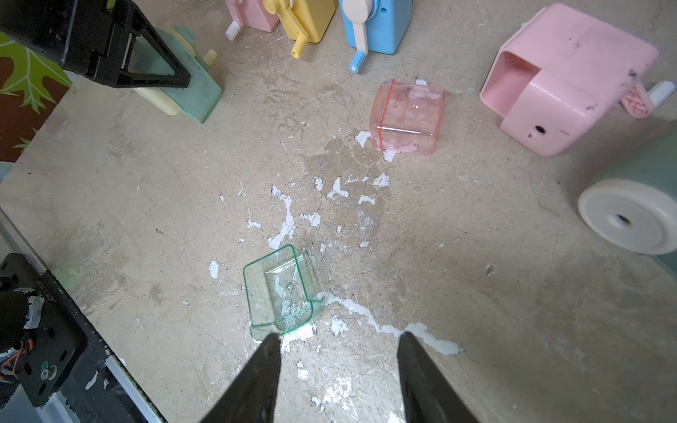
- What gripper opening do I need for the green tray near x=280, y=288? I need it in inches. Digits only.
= 2.7
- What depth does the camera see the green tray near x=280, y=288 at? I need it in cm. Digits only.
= 22.5
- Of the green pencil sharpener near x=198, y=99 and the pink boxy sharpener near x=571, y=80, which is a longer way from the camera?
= green pencil sharpener
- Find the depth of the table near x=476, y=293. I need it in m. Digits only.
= 0.184
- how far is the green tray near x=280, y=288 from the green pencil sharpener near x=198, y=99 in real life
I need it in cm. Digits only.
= 23.2
